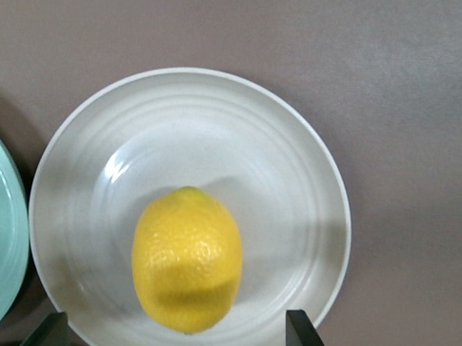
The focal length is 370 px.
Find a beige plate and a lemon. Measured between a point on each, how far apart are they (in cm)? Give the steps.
Beige plate: pixel (182, 85), depth ≈ 21.7 cm
Lemon: pixel (188, 258), depth ≈ 18.4 cm
Gap across the image ≈ 9.5 cm
Depth gap = 21.7 − 18.4 = 3.3 cm
Distance = √(gap across the image² + depth gap²) = √(9.5² + 3.3²) = 10.1 cm
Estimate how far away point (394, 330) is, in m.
0.24
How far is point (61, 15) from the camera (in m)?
0.24
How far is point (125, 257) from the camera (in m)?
0.25
